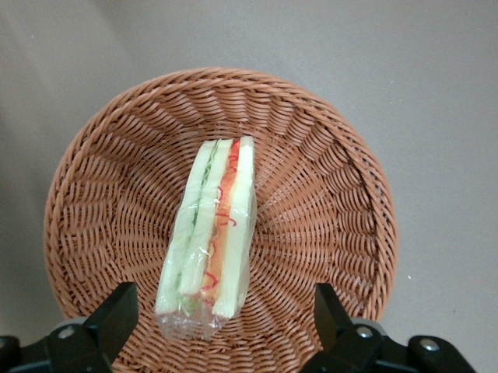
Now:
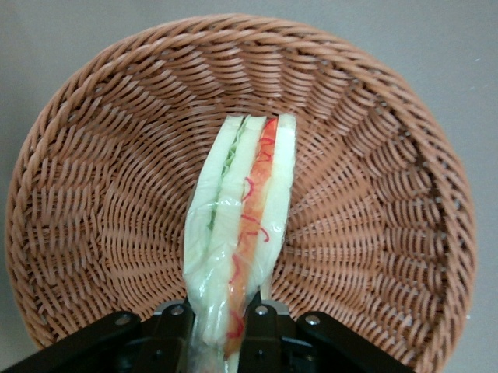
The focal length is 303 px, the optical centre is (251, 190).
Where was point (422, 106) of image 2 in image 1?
[346, 123]
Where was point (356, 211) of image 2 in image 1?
[313, 202]
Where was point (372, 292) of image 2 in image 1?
[333, 264]
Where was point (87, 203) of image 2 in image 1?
[103, 215]
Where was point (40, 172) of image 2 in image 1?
[68, 193]
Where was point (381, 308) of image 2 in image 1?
[340, 275]
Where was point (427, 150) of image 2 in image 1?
[353, 153]
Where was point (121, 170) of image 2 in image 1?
[128, 186]
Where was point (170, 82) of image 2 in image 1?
[163, 117]
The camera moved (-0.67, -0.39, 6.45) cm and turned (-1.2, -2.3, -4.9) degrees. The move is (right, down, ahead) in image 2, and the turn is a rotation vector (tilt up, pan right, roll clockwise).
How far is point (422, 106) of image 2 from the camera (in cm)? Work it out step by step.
In image 1: (346, 123)
Lens distortion: small
Corrected for the turn = (346, 123) rotated by (1.2, 2.3, 4.9) degrees = (366, 124)
Shift in x = 366 - 422 = -56 px
Pixels from centre = 366 - 251 = 115 px
Depth = (focal length * move right - pixels from centre * move ahead) / shift = (303 * (-0.67) - 115 * 6.45) / (-56) = (-203.01 - 741.75) / (-56) = -944.76 / (-56) = 16.9 cm
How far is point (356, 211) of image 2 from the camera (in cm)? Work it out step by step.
In image 1: (313, 202)
Lens distortion: small
Corrected for the turn = (313, 202) rotated by (1.2, 2.3, 4.9) degrees = (325, 202)
Shift in x = 325 - 356 = -31 px
Pixels from centre = 325 - 251 = 74 px
Depth = (focal length * move right - pixels from centre * move ahead) / shift = (303 * (-0.67) - 74 * 6.45) / (-31) = (-203.01 - 477.3) / (-31) = -680.31 / (-31) = 21.9 cm
